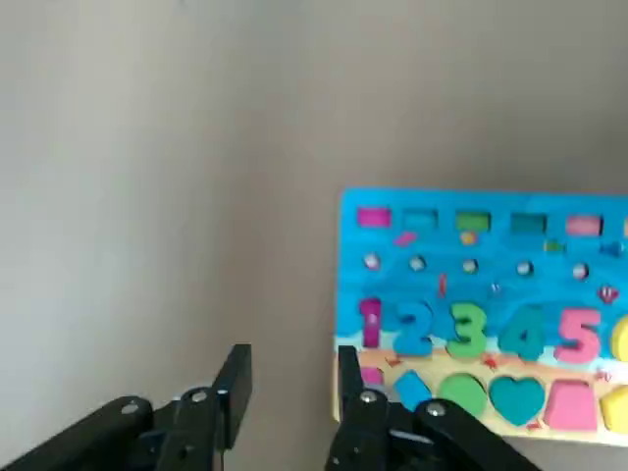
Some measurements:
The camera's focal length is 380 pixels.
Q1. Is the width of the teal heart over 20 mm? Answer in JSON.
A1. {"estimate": true}

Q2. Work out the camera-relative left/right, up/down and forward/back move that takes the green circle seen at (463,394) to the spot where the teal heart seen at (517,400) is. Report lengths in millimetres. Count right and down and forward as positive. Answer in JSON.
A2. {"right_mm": 38, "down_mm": 3, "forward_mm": -3}

